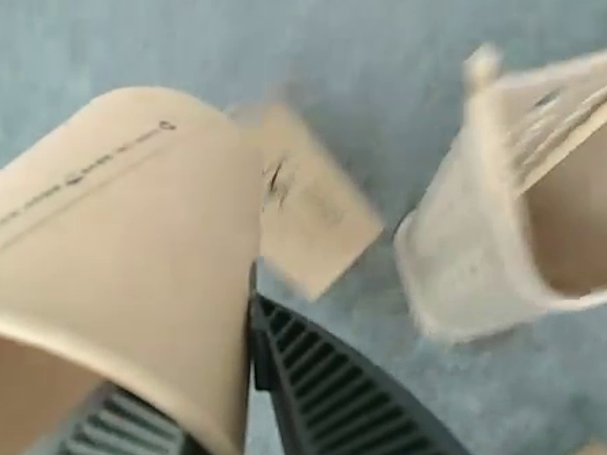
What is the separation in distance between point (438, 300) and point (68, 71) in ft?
0.82

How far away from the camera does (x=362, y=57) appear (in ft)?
1.19

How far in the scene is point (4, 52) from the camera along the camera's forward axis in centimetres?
37.0

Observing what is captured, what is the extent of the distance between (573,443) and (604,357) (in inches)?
1.85

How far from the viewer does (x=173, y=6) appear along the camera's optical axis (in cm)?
37.3

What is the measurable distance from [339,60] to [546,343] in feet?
0.64

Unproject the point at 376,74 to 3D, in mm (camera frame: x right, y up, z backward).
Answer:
(43, 89, -360)

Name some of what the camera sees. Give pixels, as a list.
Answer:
- tan paper cup (75, 248)

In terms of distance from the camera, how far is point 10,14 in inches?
14.80

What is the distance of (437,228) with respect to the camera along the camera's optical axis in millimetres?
263

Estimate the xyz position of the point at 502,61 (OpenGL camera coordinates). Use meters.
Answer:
(0.116, 0.096, -0.360)

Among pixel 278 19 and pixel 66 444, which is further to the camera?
pixel 278 19

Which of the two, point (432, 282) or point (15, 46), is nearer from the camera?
point (432, 282)

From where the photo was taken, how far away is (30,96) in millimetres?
362

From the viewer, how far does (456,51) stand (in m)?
0.36

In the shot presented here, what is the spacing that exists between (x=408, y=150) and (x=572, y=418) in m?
0.16

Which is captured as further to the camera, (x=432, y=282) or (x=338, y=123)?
(x=338, y=123)

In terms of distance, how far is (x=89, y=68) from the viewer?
366mm
